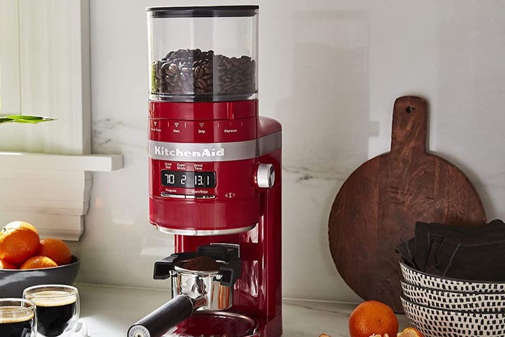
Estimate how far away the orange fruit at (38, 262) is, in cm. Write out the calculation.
Edges: (19, 268), (57, 264)
True size ≈ 5.0 cm
Size in the image = √((57 − 19)² + (268 − 264)²) = 38 px
Focal length ≈ 1650 px
Distance = focal length × true size ÷ size in the image = 1650 × 5.0 ÷ 38 = 217.1 cm
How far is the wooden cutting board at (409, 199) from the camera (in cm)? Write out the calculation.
Edges: (419, 96), (398, 312)
True size ≈ 28.1 cm
Size in the image = √((419 − 398)² + (312 − 96)²) = 217 px
Distance = focal length × true size ÷ size in the image = 1650 × 28.1 ÷ 217 = 213.7 cm
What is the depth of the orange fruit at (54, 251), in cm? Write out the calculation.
Edges: (40, 242), (72, 259)
True size ≈ 4.8 cm
Size in the image = √((72 − 40)² + (259 − 242)²) = 36 px
Distance = focal length × true size ÷ size in the image = 1650 × 4.8 ÷ 36 = 220.0 cm
